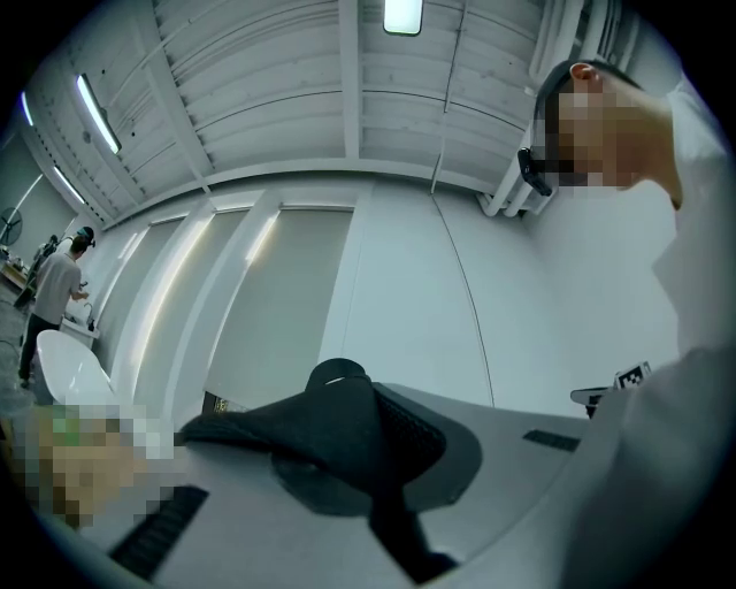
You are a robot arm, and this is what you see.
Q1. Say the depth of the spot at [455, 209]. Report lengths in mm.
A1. Maybe 1224 millimetres.

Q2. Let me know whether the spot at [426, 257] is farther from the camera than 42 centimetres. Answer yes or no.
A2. yes

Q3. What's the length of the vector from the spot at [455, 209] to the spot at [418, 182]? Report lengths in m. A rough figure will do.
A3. About 0.47 metres.

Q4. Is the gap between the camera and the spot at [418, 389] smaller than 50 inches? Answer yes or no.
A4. yes

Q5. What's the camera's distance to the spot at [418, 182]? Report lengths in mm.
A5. Depth: 1398 millimetres.

